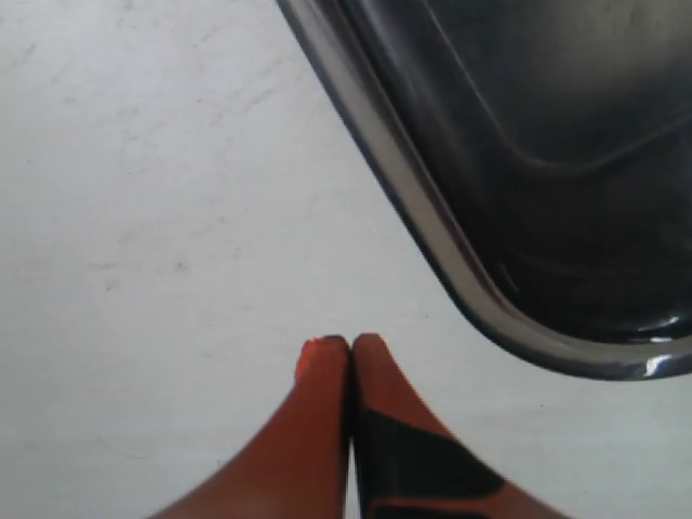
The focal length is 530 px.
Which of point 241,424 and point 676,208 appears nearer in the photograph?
point 676,208

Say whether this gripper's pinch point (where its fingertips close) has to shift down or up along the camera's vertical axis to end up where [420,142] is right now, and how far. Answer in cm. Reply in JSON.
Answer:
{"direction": "up", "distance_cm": 6.2}

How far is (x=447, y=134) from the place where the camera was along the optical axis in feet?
0.57

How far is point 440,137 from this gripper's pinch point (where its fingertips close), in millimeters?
89

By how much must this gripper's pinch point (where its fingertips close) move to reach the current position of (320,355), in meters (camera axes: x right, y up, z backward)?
(-0.006, 0.008, 0.016)

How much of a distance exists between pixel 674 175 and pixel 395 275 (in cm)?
9.7

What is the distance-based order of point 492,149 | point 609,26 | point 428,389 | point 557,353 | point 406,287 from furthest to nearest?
1. point 428,389
2. point 406,287
3. point 492,149
4. point 609,26
5. point 557,353

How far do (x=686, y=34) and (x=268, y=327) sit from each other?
0.17 m

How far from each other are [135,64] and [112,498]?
231 mm

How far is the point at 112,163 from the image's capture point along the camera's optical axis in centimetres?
19.3

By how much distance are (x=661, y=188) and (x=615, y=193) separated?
0.01 meters

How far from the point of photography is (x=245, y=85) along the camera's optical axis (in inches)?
6.84

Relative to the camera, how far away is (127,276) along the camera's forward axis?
0.22 metres

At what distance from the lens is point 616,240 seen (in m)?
0.18

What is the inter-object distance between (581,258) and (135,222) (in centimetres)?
16.4

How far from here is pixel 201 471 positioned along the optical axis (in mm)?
267

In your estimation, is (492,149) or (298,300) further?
(298,300)

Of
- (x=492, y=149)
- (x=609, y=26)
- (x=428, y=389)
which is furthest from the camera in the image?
(x=428, y=389)

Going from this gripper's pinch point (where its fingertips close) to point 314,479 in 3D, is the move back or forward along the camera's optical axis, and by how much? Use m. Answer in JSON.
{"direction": "back", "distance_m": 0.054}

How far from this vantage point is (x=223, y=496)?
0.06 metres

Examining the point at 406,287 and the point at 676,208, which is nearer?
the point at 676,208

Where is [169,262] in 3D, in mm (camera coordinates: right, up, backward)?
(-69, -11, -211)

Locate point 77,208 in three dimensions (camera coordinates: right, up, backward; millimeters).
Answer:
(-101, 10, -203)

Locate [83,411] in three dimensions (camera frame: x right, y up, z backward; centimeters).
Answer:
(-12.4, -8.4, -25.6)

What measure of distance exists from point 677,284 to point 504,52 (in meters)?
0.10

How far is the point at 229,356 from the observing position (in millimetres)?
230

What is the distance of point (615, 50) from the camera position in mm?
157
